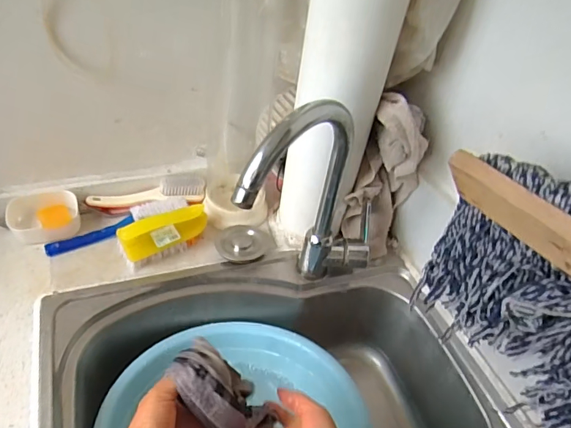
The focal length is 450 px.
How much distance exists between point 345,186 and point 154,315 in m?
0.344

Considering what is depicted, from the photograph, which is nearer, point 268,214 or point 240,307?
point 240,307

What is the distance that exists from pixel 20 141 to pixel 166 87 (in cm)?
23.7

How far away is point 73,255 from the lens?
2.191 feet

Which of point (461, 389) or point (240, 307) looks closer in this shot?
point (461, 389)

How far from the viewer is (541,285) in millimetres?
432

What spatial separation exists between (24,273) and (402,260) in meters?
0.584

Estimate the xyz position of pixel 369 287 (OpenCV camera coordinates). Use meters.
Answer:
(0.127, 0.115, 0.705)

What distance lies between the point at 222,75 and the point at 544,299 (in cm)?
44.6

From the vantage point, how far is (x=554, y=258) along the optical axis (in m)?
0.404

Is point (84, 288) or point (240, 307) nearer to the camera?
point (84, 288)

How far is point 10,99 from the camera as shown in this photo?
0.614 m

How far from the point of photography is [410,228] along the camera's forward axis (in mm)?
724

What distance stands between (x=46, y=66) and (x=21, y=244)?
0.272 metres

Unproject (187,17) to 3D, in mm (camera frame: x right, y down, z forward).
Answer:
(-139, -272, 635)

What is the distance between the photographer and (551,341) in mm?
442

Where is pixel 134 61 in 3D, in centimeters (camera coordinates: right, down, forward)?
(-21.6, -21.5, 63.5)

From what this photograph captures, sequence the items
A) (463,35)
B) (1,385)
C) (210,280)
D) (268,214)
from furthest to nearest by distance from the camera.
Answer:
1. (268,214)
2. (210,280)
3. (463,35)
4. (1,385)

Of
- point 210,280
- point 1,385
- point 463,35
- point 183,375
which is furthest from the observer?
point 210,280

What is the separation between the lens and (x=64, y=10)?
1.827 ft

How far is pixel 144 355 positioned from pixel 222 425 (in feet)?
0.834

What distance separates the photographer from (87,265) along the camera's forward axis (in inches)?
25.93

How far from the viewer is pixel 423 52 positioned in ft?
1.882
